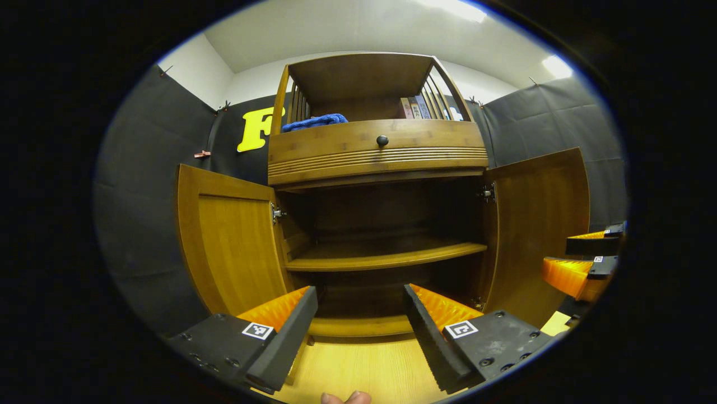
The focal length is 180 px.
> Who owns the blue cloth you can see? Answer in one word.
Unknown
> How far apart are point (373, 287) and the shoe cabinet at (381, 224) in real space, point to point? Roughly is fine.
Around 34 cm
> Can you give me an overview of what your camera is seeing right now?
A wooden cabinet stands in front of me with both of its doors swung open, showing shelves with nothing obvious on them. Above them is a drawer with a dark round knob, and an open top section holds a blue cloth and a few books. Dark sheeting covers the walls around it, with a yellow letter F on the left, and my black and orange gripper fingers reach in from below.
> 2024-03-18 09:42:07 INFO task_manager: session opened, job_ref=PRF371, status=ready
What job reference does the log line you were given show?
It's PRF371.
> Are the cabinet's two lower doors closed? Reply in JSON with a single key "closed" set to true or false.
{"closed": false}
> is point (373, 287) nearer to camera compared to point (457, 198)
No
> What is the range offset of point (353, 120) behind point (501, 247)? Roughly is fine.
Around 47 cm
